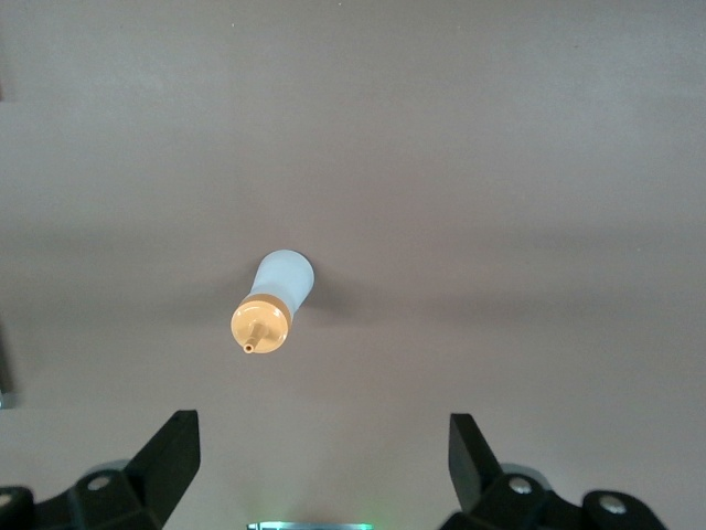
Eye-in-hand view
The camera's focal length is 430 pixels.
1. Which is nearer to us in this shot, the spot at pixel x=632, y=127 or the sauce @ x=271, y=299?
That would be the sauce @ x=271, y=299.
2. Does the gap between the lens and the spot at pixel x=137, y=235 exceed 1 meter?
no
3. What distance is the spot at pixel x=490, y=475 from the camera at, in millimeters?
The camera is 113 millimeters from the spot at pixel x=490, y=475.
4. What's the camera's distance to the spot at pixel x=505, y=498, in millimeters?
Depth: 99 millimeters.
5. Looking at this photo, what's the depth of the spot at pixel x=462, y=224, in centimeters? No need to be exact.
The depth is 52 centimeters.
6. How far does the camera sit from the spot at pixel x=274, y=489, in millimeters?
About 631 millimeters.
